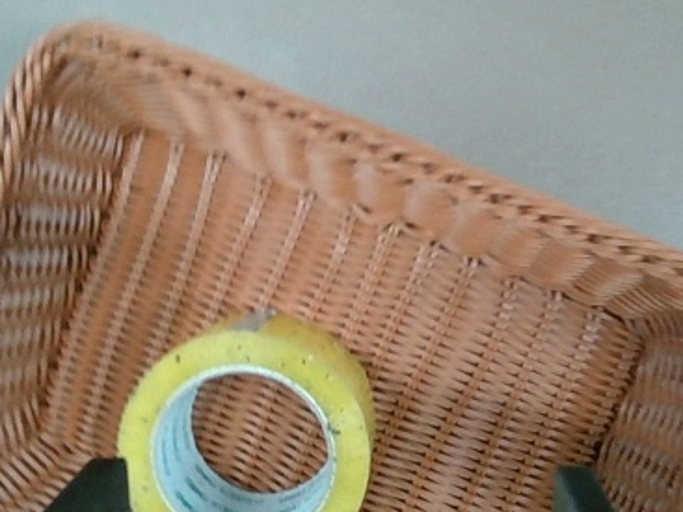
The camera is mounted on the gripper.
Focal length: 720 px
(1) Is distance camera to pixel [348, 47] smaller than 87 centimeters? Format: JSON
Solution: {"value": true}
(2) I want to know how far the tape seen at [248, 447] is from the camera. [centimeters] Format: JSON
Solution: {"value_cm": 37.8}
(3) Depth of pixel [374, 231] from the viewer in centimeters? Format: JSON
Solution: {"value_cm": 35.7}
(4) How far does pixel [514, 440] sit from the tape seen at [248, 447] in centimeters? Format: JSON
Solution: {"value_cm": 13.6}
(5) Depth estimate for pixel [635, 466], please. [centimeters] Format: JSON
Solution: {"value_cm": 33.0}
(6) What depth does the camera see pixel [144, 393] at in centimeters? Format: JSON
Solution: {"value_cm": 32.7}
